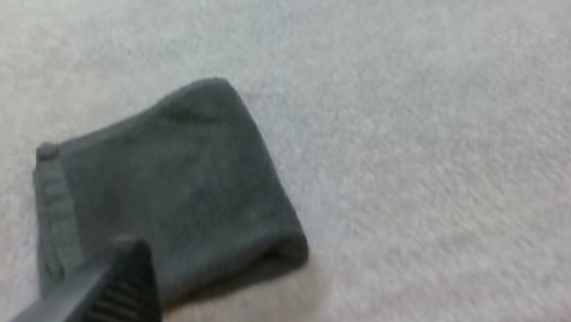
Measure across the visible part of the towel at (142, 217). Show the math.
Physical size ≈ 14.1 cm
Edges: (40, 259), (272, 164)
Size in the image = √((272 - 40)² + (259 - 164)²) = 251 px
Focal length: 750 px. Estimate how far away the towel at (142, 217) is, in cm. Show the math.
Depth = focal length × physical size / size in the image = 750 × 14.1 / 251 = 42.1 cm
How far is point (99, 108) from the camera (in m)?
0.54
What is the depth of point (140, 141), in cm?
49.3
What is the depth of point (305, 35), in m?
0.58
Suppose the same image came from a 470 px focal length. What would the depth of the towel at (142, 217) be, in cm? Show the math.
Depth = focal length × physical size / size in the image = 470 × 14.1 / 251 = 26.4 cm
